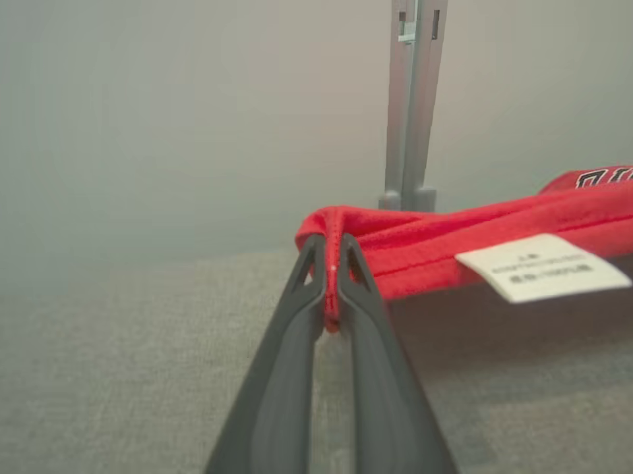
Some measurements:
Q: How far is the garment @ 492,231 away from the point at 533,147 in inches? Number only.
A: 19.7
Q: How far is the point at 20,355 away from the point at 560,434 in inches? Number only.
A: 11.8
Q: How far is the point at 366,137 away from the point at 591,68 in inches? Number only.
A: 13.9
